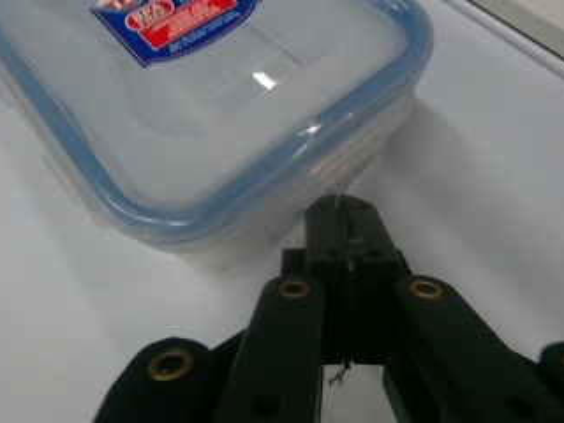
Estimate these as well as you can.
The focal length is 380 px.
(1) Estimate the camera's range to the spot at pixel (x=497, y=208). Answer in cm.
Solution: about 12.4 cm
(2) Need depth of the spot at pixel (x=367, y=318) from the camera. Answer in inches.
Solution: about 2.9 in
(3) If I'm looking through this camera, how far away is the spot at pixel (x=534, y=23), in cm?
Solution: about 14.4 cm
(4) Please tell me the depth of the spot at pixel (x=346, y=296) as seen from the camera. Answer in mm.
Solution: about 75 mm
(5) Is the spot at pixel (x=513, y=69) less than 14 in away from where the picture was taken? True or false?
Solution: true
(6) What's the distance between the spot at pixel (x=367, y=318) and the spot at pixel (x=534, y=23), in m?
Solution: about 0.144 m
